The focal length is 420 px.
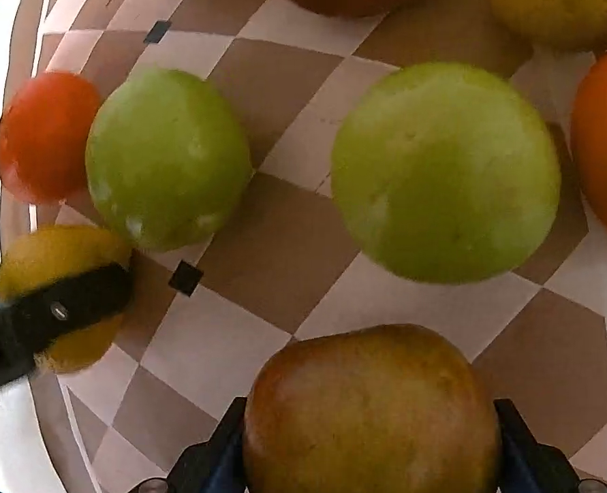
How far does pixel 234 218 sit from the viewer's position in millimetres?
150

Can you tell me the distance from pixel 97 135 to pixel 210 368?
94 mm

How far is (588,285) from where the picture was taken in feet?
0.327

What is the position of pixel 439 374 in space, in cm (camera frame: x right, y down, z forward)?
(2.8, 2.6, 8.0)

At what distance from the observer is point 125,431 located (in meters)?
0.181

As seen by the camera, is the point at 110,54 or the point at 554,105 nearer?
the point at 554,105

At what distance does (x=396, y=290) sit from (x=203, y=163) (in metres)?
0.068

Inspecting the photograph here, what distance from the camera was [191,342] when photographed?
160 mm

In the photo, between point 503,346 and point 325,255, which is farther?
point 325,255

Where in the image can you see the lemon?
(60, 257)

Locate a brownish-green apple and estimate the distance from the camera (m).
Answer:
(370, 440), 0.072 m

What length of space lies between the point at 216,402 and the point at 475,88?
5.47 inches

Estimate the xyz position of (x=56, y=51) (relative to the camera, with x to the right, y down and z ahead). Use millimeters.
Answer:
(-163, -129, 218)

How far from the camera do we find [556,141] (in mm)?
105

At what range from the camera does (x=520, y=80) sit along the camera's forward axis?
109 mm

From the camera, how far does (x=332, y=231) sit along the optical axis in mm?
134

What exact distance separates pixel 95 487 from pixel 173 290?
5.80 inches

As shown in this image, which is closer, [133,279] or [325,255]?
[325,255]

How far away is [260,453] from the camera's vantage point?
0.273ft
